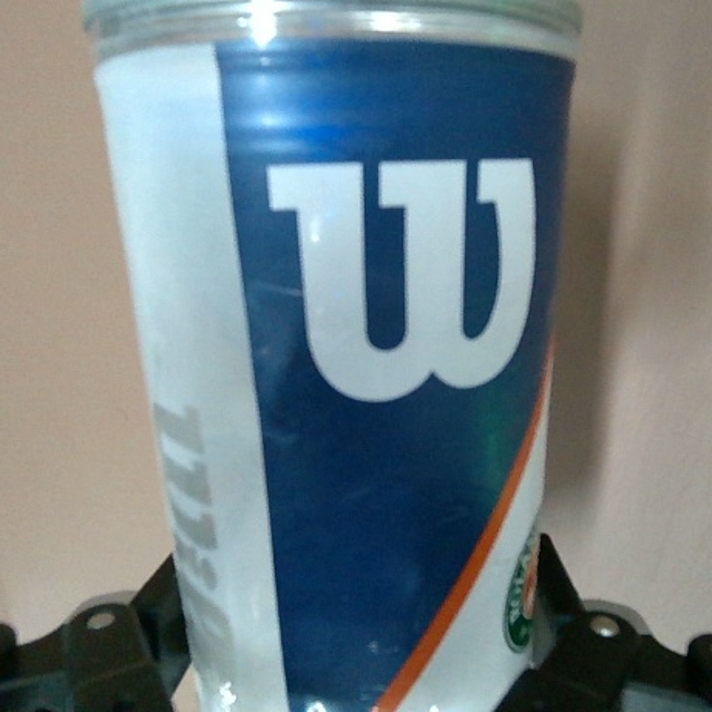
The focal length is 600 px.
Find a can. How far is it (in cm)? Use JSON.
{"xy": [335, 144], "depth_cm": 7.0}
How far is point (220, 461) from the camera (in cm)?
8.5
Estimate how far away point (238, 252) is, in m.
0.07
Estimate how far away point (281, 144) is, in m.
0.07
